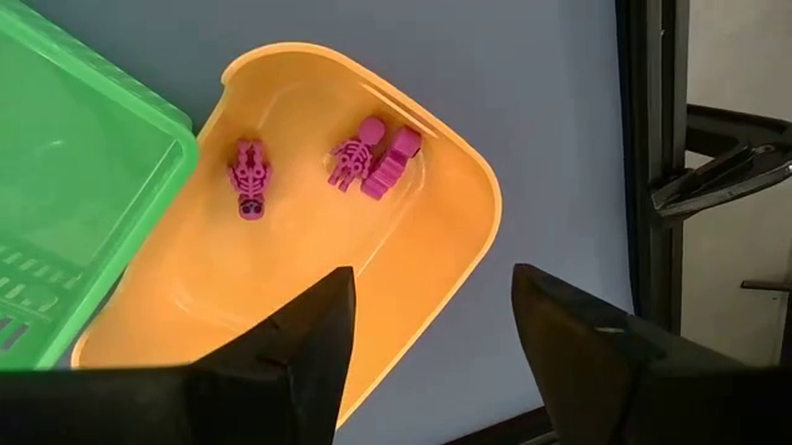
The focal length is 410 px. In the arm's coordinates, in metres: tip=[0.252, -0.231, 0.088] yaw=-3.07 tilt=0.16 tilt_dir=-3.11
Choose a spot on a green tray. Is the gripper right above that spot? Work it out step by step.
Green tray: pixel (100, 146)
Where the gripper would land: (386, 194)
Error right in the image ~ -0.117 m
Error up in the image ~ 0.026 m
Image right, in the arm's axes = (cos(yaw), sin(yaw)) = (cos(-3.07), sin(-3.07)) = (-0.997, -0.072)
Image up, in the arm's axes = (-sin(yaw), cos(yaw)) = (0.072, -0.997)
Move = error right * image right + error up * image up = -0.117 * (-0.997, -0.072) + 0.026 * (0.072, -0.997) = (0.119, -0.017) m
Target = tip + move = (0.252, -0.231) + (0.119, -0.017) = (0.371, -0.248) m
Distance to move = sqrt(0.119**2 + (-0.017)**2) = 0.120 m
Lined up (within 0.02 m)? 0.120 >= 0.02, so no
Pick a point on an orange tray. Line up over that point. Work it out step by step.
Orange tray: pixel (220, 266)
Where the gripper would land: (386, 194)
Error right in the image ~ -0.080 m
Error up in the image ~ -0.033 m
Image right, in the arm's axes = (cos(yaw), sin(yaw)) = (cos(-3.07), sin(-3.07)) = (-0.997, -0.072)
Image up, in the arm's axes = (-sin(yaw), cos(yaw)) = (0.072, -0.997)
Move = error right * image right + error up * image up = -0.080 * (-0.997, -0.072) + (-0.033) * (0.072, -0.997) = (0.077, 0.039) m
Target = tip + move = (0.252, -0.231) + (0.077, 0.039) = (0.329, -0.192) m
Distance to move = sqrt(0.077**2 + 0.039**2) = 0.086 m
Lined up already (within 0.02 m)? 0.086 >= 0.02, so no
